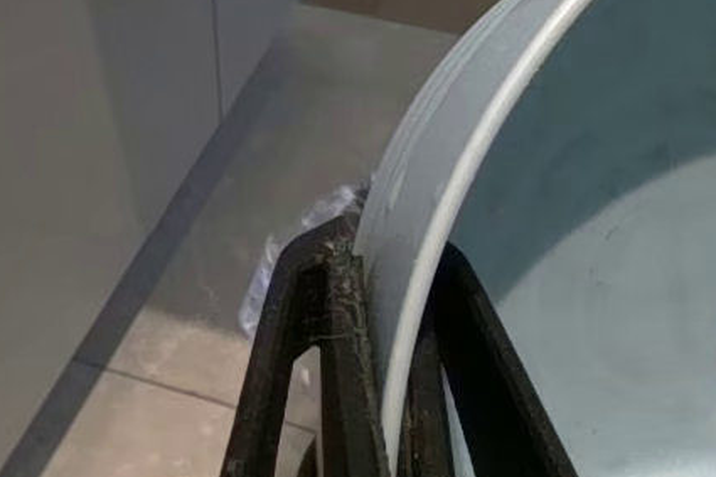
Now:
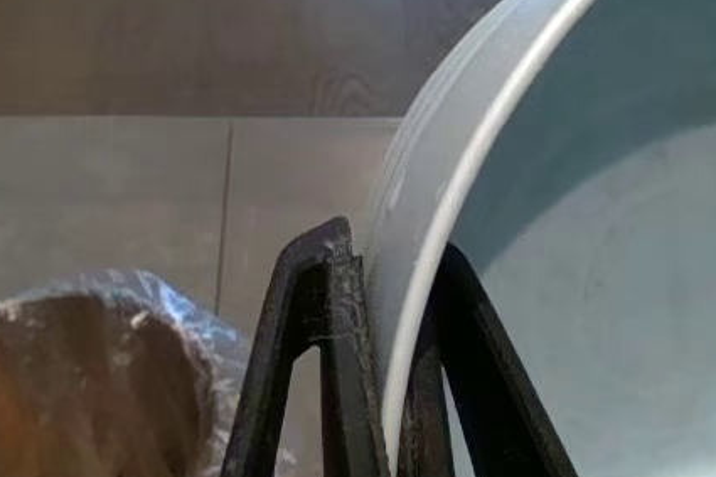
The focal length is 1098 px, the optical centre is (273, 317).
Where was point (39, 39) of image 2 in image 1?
out of view
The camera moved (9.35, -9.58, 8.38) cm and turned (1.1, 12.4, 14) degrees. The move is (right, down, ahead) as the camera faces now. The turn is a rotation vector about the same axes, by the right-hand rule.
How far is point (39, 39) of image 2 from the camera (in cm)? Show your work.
In image 1: out of view, so can't triangulate
Depth ≈ 135.6 cm
